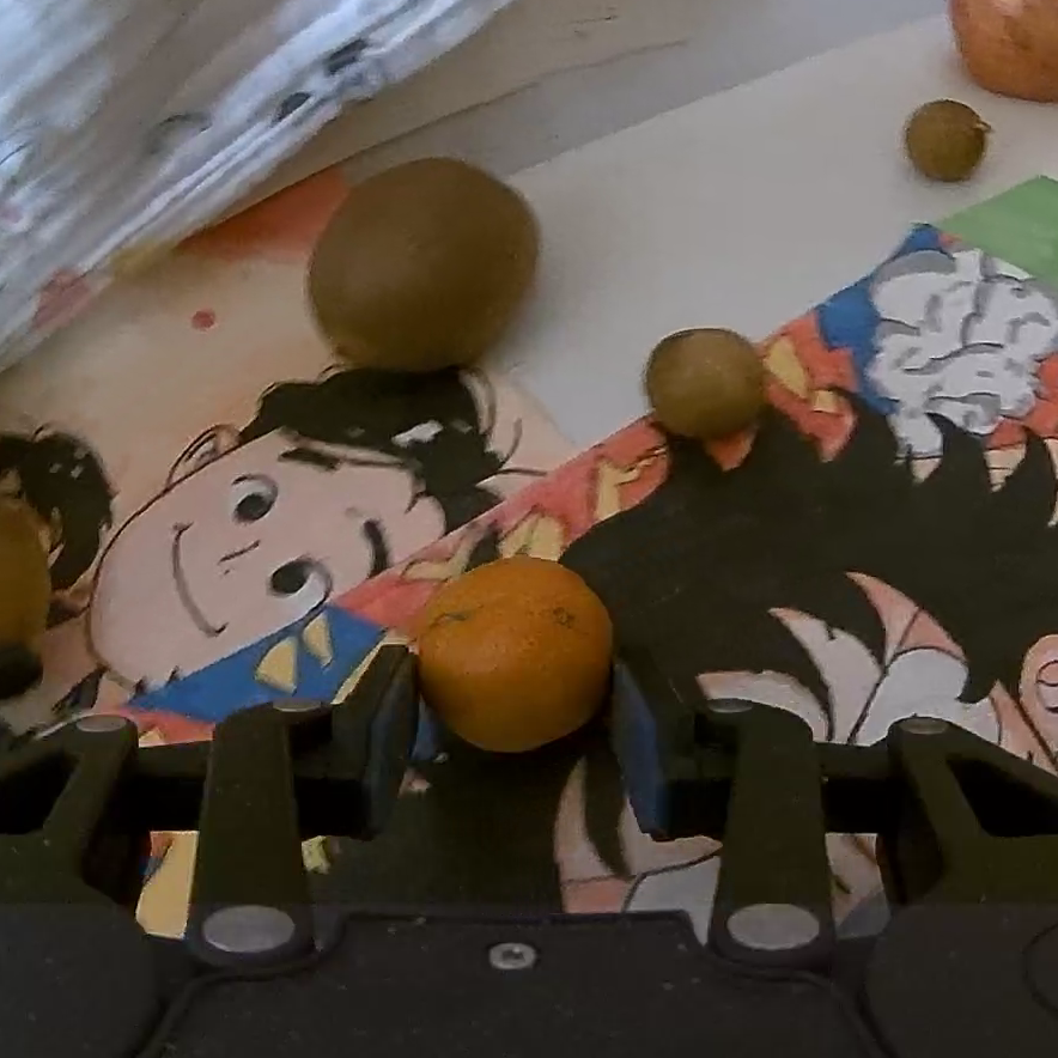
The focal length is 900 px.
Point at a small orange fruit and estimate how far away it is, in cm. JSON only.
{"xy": [512, 643], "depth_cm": 13.4}
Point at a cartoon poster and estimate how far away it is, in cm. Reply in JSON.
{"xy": [991, 514], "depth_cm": 17.8}
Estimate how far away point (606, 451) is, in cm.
21.2
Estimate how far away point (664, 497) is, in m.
0.201
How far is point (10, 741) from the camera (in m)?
0.190
